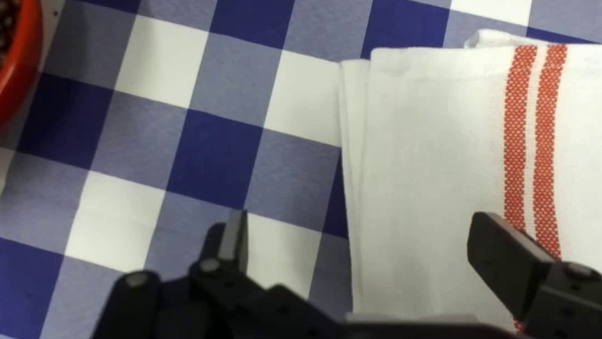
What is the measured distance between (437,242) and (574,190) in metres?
0.067

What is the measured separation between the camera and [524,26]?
0.217 meters

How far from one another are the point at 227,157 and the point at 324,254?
0.221ft

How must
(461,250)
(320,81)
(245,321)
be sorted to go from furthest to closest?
(320,81) → (461,250) → (245,321)

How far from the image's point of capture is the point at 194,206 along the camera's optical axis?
0.197m

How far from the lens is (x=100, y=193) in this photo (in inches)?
7.74

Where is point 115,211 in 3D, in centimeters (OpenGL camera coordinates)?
(-9.2, -2.1, -19.6)

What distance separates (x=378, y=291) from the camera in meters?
0.182

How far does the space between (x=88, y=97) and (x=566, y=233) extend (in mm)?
239

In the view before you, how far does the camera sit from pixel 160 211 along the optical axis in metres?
0.196

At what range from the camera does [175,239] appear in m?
0.194

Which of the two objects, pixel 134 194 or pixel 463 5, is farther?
pixel 463 5

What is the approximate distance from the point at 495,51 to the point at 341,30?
74 millimetres

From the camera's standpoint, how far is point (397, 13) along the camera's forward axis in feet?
0.707

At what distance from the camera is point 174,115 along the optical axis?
0.203 metres

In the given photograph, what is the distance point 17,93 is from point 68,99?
3.7 centimetres

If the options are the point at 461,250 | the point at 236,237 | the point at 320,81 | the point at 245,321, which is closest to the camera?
the point at 245,321

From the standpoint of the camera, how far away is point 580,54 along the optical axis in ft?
0.633

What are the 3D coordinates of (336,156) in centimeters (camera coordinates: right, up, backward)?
(1.7, 0.6, -20.3)

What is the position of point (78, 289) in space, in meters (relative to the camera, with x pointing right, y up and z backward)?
(-0.108, -0.058, -0.190)

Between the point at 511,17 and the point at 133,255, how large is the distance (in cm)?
22.7

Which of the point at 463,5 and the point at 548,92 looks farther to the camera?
the point at 463,5
